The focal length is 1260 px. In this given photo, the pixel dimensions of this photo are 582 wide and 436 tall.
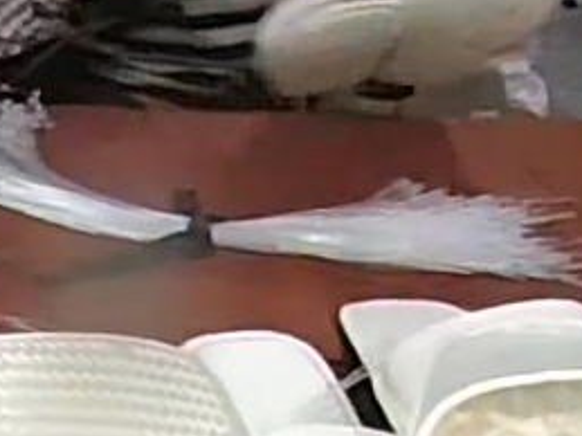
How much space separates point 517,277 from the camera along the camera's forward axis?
77.2cm

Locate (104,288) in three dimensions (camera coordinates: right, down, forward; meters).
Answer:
(-0.104, 0.039, 0.692)

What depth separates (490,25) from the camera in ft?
2.812

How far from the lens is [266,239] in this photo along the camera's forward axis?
0.748 m

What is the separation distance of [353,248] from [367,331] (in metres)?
0.101

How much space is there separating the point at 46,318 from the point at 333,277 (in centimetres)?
17.2

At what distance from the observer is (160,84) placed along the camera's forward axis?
1143mm

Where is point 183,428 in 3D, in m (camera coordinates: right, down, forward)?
(-0.044, 0.086, 0.509)

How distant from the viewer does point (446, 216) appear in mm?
803

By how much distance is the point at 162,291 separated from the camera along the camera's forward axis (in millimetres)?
698

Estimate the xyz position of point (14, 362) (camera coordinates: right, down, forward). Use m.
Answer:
(-0.111, 0.058, 0.497)

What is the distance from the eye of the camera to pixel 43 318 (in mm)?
660

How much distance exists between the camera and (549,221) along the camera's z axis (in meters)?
0.834

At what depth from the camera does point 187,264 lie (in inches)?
28.39
